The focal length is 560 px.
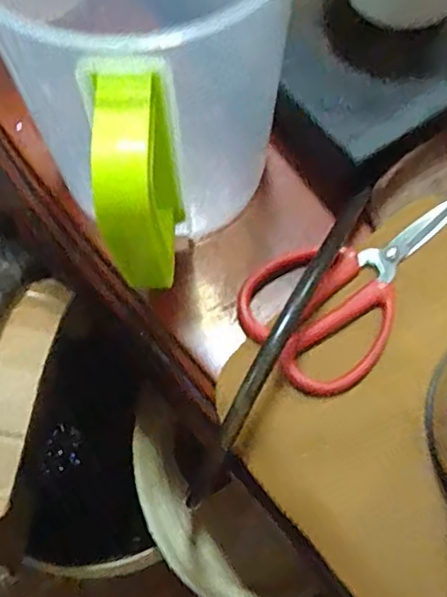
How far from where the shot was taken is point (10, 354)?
11.08 inches

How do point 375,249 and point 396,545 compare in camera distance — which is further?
point 375,249

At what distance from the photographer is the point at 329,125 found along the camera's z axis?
0.998 ft

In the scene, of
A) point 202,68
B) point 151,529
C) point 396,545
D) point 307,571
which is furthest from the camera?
point 307,571

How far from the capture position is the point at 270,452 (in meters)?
0.279

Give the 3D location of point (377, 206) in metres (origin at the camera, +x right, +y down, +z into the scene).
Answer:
(0.087, -0.051, 0.324)

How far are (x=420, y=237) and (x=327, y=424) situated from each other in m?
0.120

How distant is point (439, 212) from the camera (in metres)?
0.326

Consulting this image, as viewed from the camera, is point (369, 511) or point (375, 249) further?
point (375, 249)

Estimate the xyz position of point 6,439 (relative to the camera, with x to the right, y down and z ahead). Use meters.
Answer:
(-0.104, 0.068, 0.262)

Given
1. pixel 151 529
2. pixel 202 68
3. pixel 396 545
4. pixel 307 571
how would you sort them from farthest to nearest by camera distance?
pixel 307 571
pixel 151 529
pixel 202 68
pixel 396 545

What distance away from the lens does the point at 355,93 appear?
0.317 meters

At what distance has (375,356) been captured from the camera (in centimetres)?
29.3

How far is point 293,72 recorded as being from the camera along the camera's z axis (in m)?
0.312

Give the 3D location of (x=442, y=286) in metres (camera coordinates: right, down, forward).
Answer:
(0.121, -0.005, 0.311)

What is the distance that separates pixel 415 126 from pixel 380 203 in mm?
42

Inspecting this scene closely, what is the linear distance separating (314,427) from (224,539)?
0.744 ft

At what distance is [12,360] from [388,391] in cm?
19.2

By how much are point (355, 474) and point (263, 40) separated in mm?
212

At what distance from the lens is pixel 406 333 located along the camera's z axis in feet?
0.980

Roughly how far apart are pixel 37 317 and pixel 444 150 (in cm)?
25.3

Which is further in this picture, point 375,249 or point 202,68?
point 375,249

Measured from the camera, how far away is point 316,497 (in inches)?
10.66
